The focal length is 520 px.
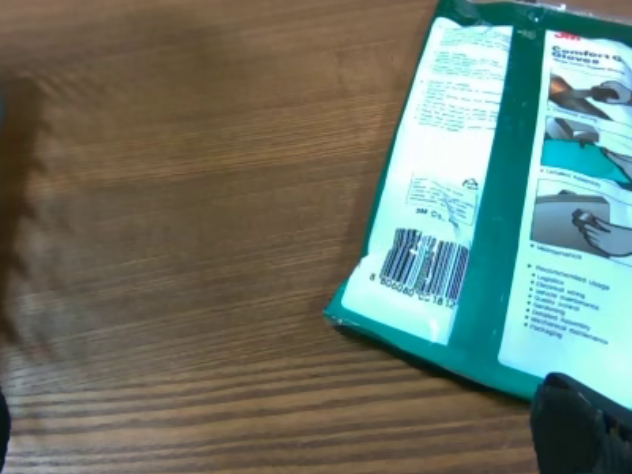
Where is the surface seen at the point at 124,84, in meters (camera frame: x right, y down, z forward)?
(-0.136, -0.108, 0.348)

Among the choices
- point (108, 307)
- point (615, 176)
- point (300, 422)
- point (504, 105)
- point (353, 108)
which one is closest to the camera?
point (300, 422)

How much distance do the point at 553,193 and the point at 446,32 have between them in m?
0.148

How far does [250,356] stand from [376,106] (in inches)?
7.10

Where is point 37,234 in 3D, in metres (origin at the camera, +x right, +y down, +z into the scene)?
(-0.156, -0.001, 0.274)

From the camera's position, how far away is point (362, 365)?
0.230 metres

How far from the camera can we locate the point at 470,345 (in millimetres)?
223

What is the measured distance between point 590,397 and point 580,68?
11.33 inches

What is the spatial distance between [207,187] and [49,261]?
0.094 metres

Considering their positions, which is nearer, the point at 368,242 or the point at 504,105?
the point at 368,242

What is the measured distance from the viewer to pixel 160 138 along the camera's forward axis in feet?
1.039

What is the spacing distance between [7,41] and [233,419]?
1.171 feet

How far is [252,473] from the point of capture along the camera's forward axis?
205mm

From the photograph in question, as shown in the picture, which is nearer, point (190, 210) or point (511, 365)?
point (511, 365)

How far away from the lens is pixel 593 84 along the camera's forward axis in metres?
0.309

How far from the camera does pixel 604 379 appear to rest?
215 millimetres

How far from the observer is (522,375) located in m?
0.216

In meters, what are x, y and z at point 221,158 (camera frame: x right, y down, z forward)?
(-0.057, -0.047, 0.304)

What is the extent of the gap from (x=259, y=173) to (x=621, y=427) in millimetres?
242

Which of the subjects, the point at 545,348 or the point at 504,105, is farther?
the point at 504,105

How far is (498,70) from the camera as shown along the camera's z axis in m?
0.317

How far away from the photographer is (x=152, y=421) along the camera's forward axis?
0.710ft

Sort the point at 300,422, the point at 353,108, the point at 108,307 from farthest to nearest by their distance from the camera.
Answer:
the point at 353,108 > the point at 108,307 > the point at 300,422
